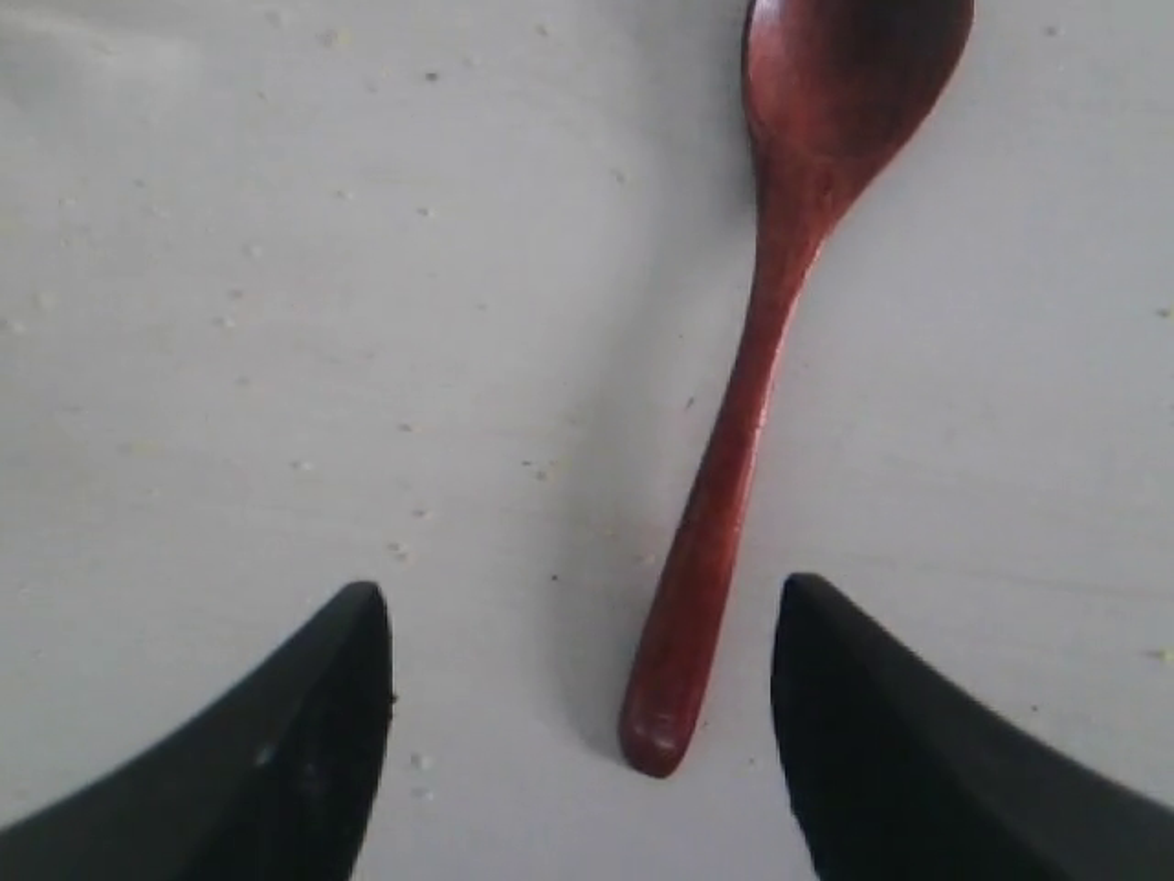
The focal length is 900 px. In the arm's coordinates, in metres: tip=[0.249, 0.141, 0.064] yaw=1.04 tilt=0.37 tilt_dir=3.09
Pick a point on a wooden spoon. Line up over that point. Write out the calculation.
Wooden spoon: pixel (841, 74)
Spot straight below the gripper: (634, 544)
Error right in the image ≈ 0.039 m
Error up in the image ≈ 0.094 m
Image right, in the arm's axes = (cos(yaw), sin(yaw)) = (cos(1.04), sin(1.04)) = (0.506, 0.862)
Image up, in the arm's axes = (-sin(yaw), cos(yaw)) = (-0.862, 0.506)
Move = error right × image right + error up × image up = 0.039 × (0.506, 0.862) + 0.094 × (-0.862, 0.506) = (-0.061, 0.081) m
New position = tip + move = (0.249, 0.141) + (-0.061, 0.081) = (0.188, 0.222) m
Length of the move = √((-0.061)² + 0.081²) = 0.101 m
Lined up before the move (within 0.02 m)? 0.101 ≥ 0.02, so no
